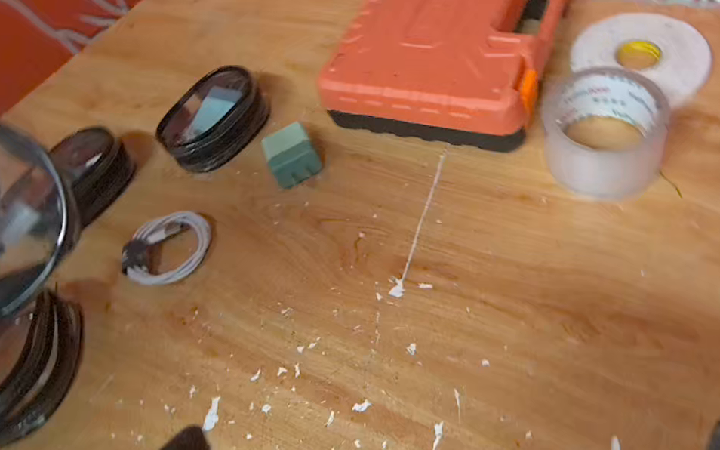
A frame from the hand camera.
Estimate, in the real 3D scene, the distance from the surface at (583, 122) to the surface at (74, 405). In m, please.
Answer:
0.43m
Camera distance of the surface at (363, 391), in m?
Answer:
0.35m
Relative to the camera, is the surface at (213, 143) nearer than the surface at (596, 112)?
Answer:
no
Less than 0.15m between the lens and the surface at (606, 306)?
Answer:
no
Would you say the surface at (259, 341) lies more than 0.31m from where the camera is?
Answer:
yes
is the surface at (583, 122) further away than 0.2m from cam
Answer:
yes
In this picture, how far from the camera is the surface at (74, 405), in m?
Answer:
0.41m
